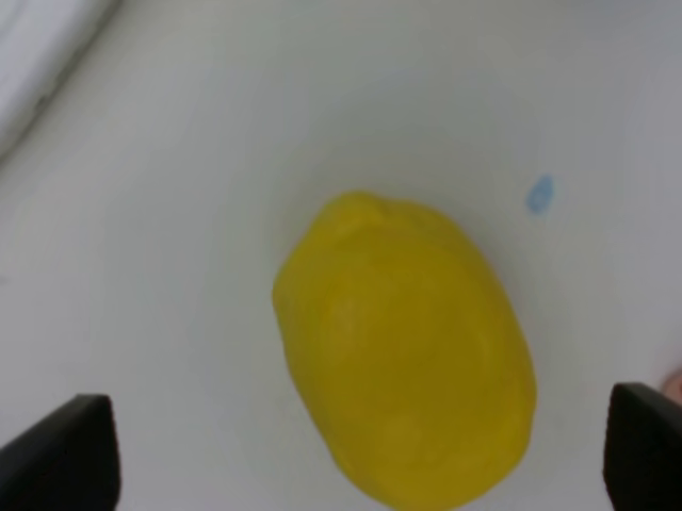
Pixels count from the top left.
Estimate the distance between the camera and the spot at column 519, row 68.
I'd say 19.7 cm.
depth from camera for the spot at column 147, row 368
I'd estimate 20.2 cm.
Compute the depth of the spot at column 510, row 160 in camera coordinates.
The spot at column 510, row 160 sits about 20.5 cm away.
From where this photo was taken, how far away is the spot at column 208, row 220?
Looks like 19.1 cm.
